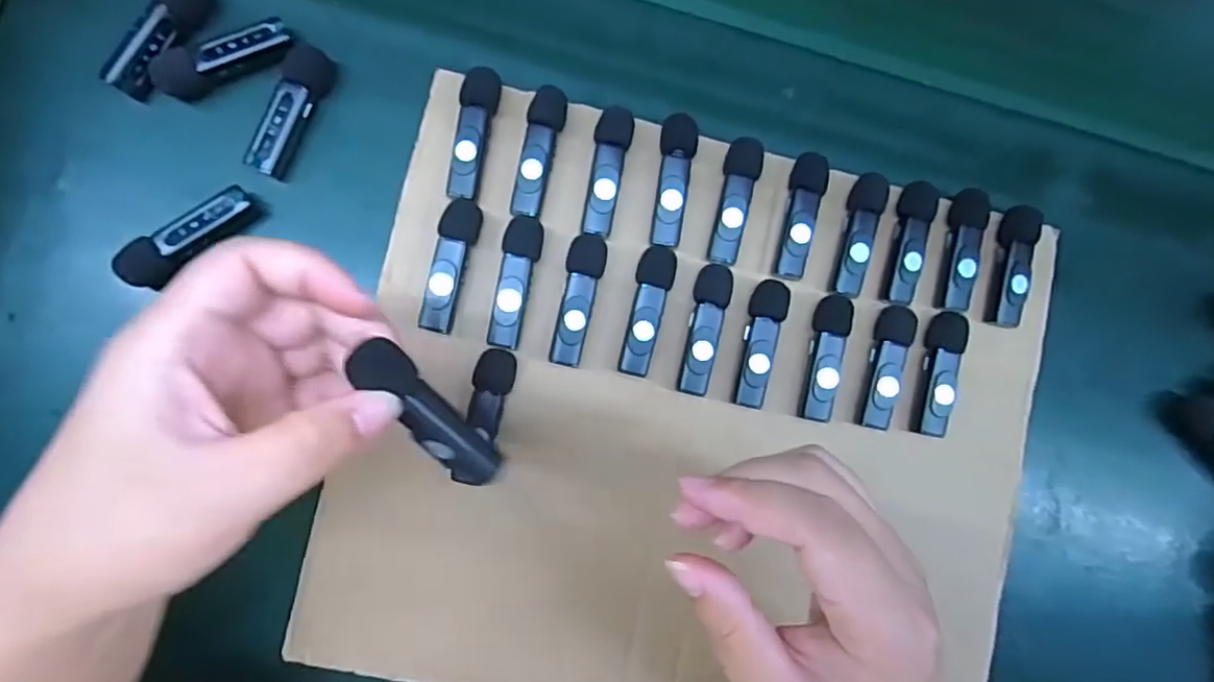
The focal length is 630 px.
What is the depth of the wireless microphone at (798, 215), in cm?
32.9
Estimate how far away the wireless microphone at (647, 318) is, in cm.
31.5
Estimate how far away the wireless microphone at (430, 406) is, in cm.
21.3
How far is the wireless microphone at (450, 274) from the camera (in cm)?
30.7
